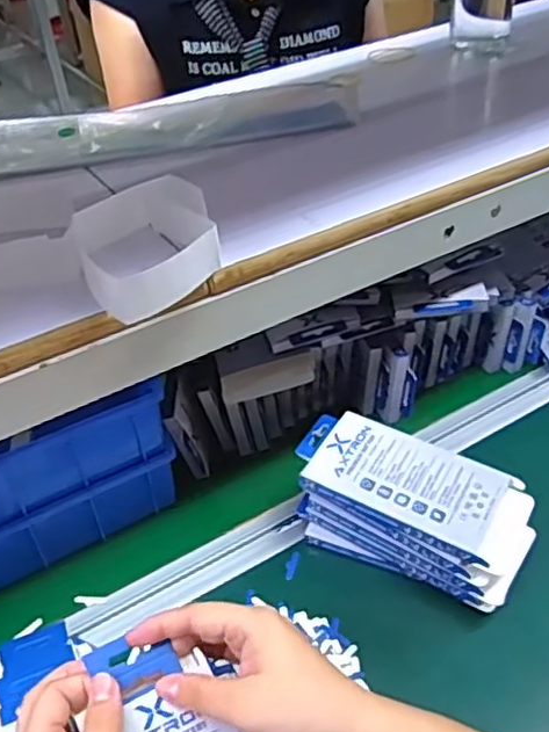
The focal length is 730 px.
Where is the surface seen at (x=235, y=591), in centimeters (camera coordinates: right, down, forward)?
(-3.0, 17.2, 54.3)

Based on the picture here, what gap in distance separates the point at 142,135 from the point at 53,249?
7.83 inches

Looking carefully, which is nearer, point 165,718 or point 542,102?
point 165,718

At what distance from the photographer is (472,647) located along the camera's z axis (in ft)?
1.631

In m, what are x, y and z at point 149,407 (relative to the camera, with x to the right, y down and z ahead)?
(-0.093, 0.033, 0.548)

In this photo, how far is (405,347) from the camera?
2.165 ft

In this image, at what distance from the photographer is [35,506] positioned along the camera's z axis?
1.740 ft

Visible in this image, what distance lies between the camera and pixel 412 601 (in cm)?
53.0

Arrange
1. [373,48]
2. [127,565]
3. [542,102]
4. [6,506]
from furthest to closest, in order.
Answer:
[542,102] → [373,48] → [127,565] → [6,506]

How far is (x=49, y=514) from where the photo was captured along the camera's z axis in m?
0.540

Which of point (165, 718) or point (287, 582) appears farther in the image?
point (287, 582)

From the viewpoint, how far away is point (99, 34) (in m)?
1.073

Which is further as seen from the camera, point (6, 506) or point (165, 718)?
point (6, 506)

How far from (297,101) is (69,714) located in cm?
49.1

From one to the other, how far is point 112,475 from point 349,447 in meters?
0.181

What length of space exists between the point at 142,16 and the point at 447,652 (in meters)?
0.909

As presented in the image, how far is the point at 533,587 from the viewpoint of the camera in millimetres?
528

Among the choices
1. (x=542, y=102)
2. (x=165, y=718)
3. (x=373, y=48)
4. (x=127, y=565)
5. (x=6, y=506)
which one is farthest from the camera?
(x=542, y=102)

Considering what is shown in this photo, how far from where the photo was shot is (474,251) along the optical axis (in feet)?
1.970

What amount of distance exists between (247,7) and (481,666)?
0.904m

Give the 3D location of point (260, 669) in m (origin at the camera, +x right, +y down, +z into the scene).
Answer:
(-0.007, 0.162, 0.377)

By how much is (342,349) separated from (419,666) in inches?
11.13

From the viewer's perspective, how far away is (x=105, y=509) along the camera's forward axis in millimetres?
565
